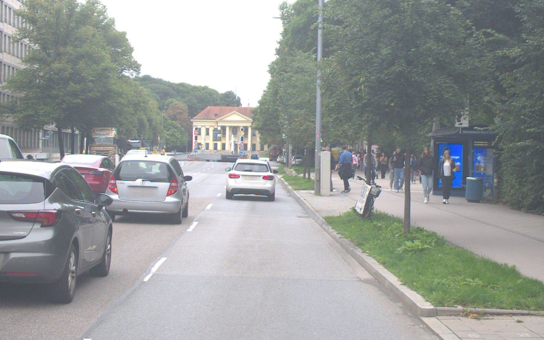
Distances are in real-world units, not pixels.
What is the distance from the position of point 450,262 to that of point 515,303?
4.35 metres

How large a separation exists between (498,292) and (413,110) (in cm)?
752

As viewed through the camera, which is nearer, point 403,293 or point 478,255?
point 403,293

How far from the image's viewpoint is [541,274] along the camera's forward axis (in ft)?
45.7

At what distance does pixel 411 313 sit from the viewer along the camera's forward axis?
1101cm

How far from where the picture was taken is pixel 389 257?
15.9 m

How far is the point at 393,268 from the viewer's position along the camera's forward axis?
572 inches

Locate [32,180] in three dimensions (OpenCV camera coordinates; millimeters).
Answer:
(-2292, 101, 10107)

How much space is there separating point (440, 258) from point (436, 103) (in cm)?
406

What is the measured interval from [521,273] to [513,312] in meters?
2.99

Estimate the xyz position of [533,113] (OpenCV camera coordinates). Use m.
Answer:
(7.03, -1.50, 28.40)

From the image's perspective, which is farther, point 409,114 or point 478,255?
point 409,114

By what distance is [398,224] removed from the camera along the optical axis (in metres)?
22.5

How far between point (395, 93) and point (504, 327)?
8.87 m

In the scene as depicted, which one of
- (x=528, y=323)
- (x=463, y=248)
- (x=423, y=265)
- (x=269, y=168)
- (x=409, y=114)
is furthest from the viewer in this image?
(x=269, y=168)

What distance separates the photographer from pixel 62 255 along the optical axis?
9.99 meters

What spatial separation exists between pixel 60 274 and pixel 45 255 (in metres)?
0.23

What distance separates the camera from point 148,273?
543 inches

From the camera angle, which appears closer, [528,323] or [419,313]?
[528,323]

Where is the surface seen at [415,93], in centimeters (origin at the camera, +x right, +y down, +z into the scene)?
(255, -135, 1871)

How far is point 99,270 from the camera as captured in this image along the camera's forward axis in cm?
1265

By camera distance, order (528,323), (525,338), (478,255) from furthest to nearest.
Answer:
(478,255), (528,323), (525,338)

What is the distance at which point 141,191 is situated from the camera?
23274mm
